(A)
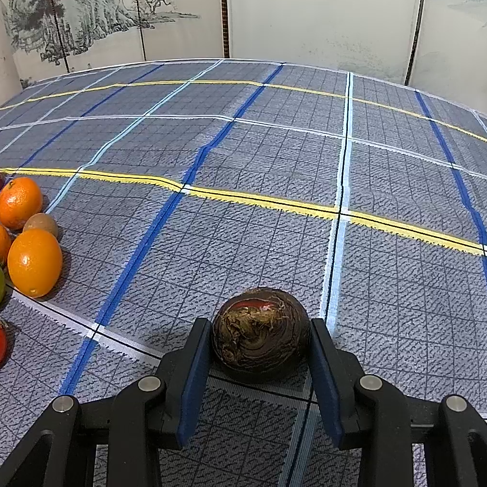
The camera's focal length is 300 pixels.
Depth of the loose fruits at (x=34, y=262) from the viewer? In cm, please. 12.1 cm.
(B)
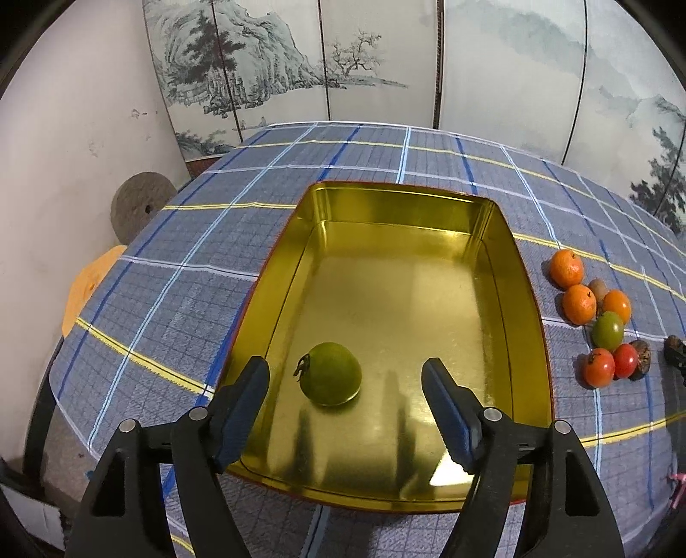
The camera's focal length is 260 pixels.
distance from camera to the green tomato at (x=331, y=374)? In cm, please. 13.7 cm.
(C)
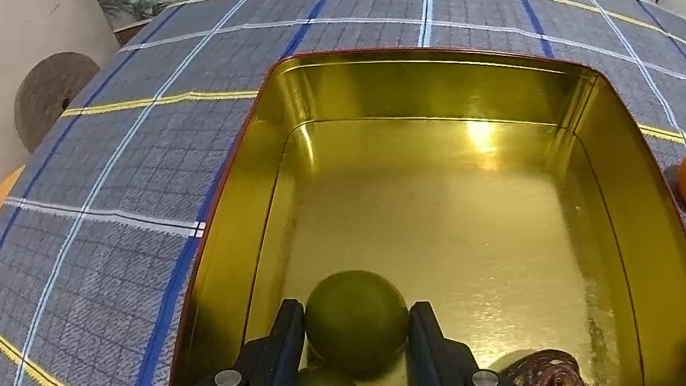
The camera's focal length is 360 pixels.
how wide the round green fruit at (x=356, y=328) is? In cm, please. 3.3 cm.
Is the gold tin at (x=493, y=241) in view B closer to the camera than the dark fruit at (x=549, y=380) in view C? No.
